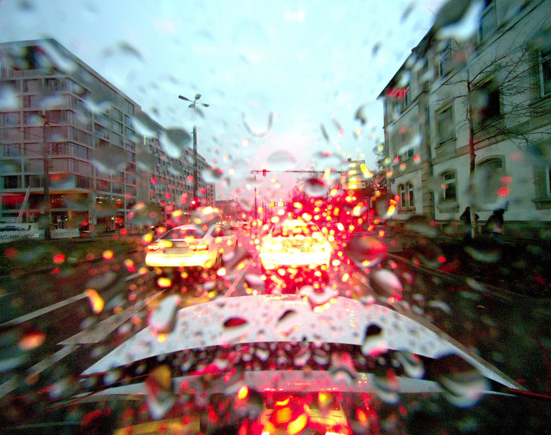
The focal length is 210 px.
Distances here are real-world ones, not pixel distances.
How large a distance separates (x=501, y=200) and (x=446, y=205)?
2787mm

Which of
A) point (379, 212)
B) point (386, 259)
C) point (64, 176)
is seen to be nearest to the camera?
point (386, 259)

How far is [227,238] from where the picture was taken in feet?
23.8

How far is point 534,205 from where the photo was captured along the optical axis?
7.85 metres

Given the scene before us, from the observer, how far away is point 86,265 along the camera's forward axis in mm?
7260

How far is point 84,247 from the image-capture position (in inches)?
497

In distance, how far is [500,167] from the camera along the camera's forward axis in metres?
9.20

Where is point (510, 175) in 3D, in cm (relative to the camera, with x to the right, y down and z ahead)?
(971, -170, 867)

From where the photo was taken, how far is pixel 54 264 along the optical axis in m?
6.76

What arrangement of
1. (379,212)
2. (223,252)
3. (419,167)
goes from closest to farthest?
(223,252) < (419,167) < (379,212)

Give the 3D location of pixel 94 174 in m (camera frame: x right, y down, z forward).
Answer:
(-40.14, -8.92, 44.68)

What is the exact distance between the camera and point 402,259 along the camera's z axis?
7020mm

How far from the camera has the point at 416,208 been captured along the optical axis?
1463 cm

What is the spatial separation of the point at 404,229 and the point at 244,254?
50.7 feet

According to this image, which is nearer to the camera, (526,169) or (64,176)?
(526,169)

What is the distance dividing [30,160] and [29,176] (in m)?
3.05

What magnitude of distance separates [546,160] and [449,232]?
5.28m

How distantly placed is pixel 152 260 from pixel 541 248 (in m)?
12.7

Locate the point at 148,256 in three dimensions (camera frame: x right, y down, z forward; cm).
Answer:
(-329, 100, 519)

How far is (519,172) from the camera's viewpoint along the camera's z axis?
27.3ft

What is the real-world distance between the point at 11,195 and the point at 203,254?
223 feet

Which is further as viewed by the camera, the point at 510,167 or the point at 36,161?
the point at 36,161

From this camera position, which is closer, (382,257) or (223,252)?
(223,252)
